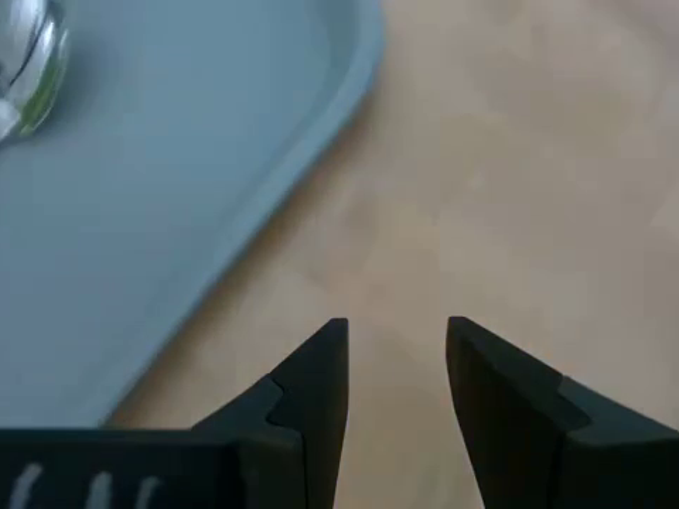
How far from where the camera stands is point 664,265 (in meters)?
0.174

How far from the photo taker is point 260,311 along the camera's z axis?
0.172 meters

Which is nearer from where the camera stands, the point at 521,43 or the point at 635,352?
the point at 635,352

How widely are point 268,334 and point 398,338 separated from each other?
0.048m

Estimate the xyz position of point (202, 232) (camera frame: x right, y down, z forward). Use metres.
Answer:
(-0.053, -0.008, 0.178)

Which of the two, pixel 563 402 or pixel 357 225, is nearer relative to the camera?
pixel 563 402

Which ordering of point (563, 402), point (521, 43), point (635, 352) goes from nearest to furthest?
point (563, 402), point (635, 352), point (521, 43)

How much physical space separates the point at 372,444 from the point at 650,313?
0.379ft

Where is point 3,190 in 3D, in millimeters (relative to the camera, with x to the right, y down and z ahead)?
(-134, -26, 185)

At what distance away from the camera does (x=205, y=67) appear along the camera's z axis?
19.4cm

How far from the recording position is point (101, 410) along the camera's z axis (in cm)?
15.1

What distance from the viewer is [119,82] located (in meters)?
0.194

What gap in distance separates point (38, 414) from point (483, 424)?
6.33 inches

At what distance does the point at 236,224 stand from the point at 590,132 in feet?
0.484

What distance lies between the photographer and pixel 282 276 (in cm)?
17.5

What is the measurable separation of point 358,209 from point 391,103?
48mm

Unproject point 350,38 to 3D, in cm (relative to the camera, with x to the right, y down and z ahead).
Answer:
(0.4, -8.8, 18.8)

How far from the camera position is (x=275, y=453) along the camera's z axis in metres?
0.047

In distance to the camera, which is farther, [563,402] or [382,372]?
[382,372]

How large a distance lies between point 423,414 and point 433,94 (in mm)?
128

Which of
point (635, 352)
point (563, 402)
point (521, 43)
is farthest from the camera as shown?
point (521, 43)

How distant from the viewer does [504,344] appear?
8.8cm

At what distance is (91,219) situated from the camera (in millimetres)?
181
